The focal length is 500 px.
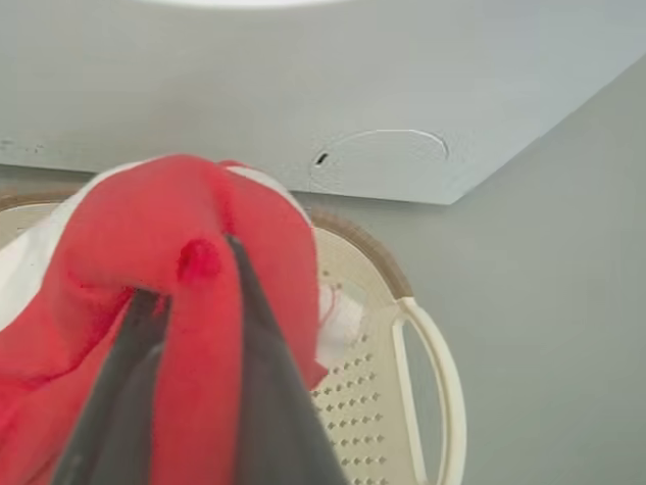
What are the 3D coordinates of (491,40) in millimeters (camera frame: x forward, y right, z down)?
(330, 101, -124)

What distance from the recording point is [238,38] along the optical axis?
301mm

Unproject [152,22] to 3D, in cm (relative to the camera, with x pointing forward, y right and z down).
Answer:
(28.0, -10.0, -13.1)

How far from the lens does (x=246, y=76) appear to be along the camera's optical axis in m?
0.333

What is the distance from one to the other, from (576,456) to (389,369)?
0.274m

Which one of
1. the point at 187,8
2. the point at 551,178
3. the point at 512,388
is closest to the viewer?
the point at 187,8

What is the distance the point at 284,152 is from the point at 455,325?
9.51 inches

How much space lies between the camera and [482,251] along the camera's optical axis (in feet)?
1.881

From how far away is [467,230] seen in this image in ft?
1.901

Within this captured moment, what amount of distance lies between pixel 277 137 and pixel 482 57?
152mm

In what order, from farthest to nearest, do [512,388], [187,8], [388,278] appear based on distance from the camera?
[512,388], [388,278], [187,8]

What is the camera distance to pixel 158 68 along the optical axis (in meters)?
0.315

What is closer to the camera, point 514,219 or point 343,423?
point 343,423

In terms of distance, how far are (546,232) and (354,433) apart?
1.203 feet

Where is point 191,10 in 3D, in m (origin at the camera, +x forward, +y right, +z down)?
(0.277, -0.075, -0.135)

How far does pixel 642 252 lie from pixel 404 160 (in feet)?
1.162

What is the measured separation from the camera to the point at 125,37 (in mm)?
287

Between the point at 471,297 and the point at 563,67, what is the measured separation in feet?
0.815

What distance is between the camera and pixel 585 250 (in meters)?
0.619

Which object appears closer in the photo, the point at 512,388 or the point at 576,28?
the point at 576,28

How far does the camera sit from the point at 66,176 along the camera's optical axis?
16.52 inches

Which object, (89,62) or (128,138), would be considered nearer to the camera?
(89,62)

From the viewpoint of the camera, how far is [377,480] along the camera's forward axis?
324mm
